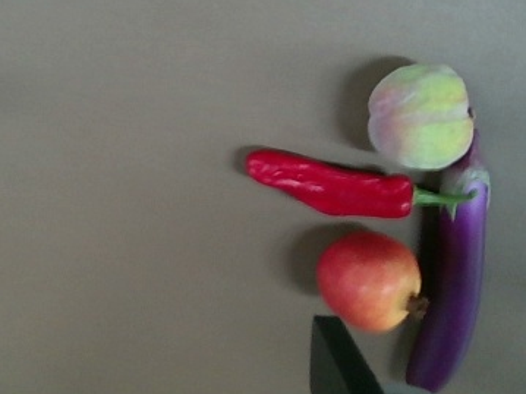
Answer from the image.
<question>does the tool need to go right to center on the pomegranate @ (371, 281)</question>
<answer>yes</answer>
<question>How far past the fingertips, in the pointing direction, is the pomegranate @ (371, 281) in m?</question>
<answer>roughly 0.259 metres</answer>
